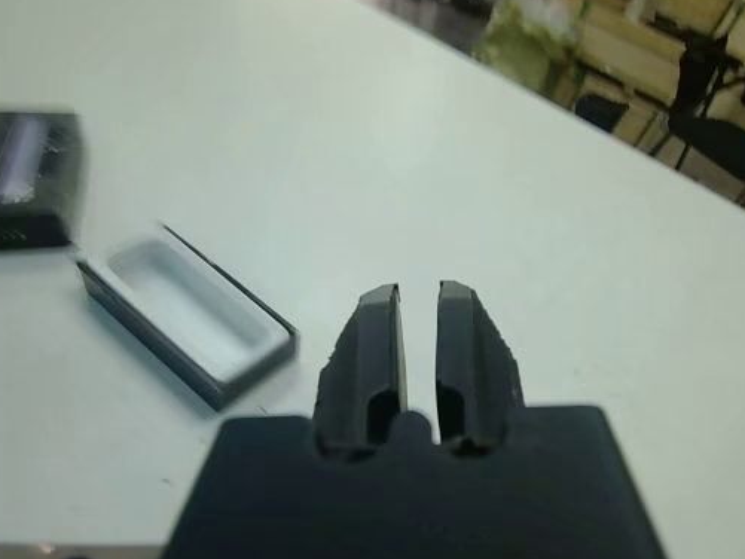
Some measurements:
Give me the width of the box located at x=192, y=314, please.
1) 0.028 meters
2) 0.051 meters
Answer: 2) 0.051 meters
